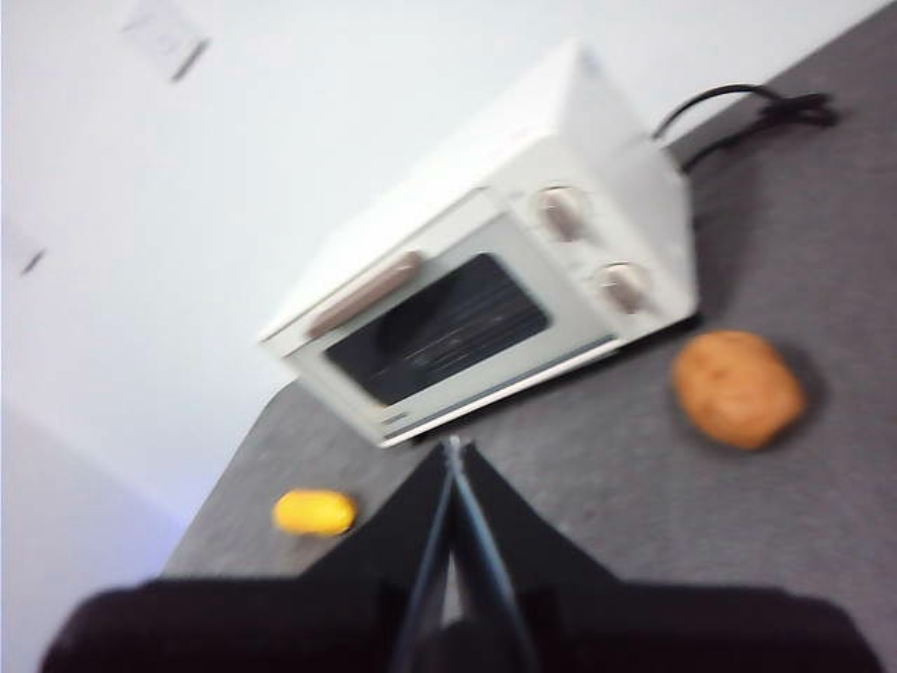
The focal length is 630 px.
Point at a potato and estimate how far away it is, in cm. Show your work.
Pixel: (739, 389)
Opposite edges: (696, 336), (774, 439)
Span in the image = sqrt((774 - 696)^2 + (439 - 336)^2) = 129 px
Actual span ≈ 7.9 cm
Depth = focal length * actual span / span in the image = 630 * 7.9 / 129 = 38.6 cm
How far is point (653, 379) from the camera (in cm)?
49.7
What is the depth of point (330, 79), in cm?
82.5
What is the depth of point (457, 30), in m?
0.759
